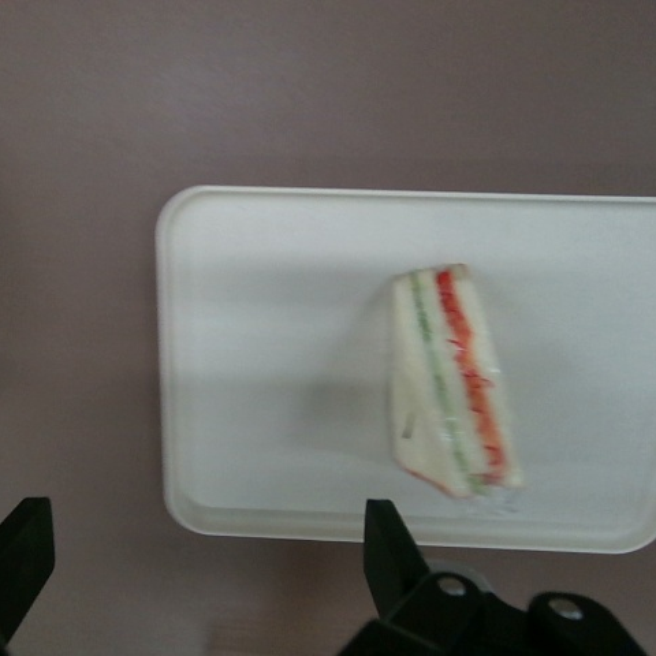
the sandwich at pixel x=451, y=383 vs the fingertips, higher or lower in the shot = higher
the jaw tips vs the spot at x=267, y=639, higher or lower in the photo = higher
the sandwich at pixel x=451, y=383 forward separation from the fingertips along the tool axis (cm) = 15.1
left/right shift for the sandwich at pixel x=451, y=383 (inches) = 5.2 right
